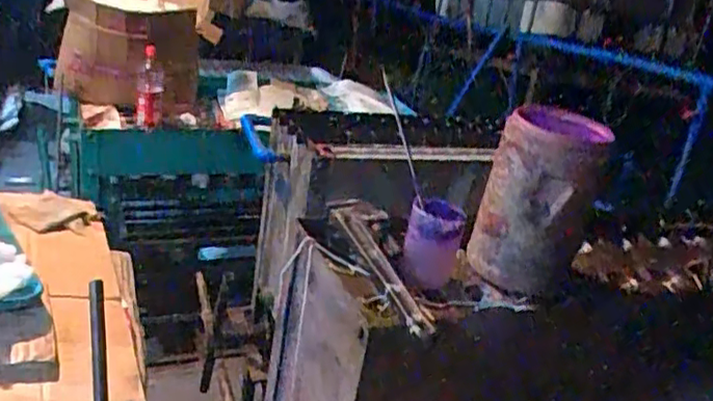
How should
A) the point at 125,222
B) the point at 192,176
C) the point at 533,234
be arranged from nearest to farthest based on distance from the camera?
1. the point at 533,234
2. the point at 192,176
3. the point at 125,222

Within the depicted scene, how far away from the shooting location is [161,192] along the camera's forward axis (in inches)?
75.20

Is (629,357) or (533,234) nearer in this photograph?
(533,234)

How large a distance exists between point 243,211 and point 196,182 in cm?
16.4

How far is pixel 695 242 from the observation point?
1.030 metres

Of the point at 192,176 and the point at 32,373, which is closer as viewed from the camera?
the point at 32,373

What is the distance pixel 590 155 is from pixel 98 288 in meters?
0.675

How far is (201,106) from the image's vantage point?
1.901 metres

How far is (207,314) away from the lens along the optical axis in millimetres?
1418

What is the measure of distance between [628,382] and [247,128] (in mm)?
1068

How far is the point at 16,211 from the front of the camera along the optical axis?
108.7cm

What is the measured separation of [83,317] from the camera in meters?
0.953

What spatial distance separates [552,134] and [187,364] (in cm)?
155.4

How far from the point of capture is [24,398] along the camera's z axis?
80.9cm

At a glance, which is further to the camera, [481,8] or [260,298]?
[481,8]

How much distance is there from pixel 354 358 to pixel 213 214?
53.49 inches

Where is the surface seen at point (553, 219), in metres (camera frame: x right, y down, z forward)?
(0.242, 0.024, 0.793)

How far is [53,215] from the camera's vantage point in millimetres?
1119

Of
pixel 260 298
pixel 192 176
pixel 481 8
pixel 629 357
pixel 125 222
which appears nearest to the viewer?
pixel 629 357

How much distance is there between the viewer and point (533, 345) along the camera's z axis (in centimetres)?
83.4

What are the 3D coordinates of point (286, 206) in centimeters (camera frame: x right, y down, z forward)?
(-15.8, 1.3, 145.1)

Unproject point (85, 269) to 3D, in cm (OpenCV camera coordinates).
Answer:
(-42.3, 10.8, 100.9)

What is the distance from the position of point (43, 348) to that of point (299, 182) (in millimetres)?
636
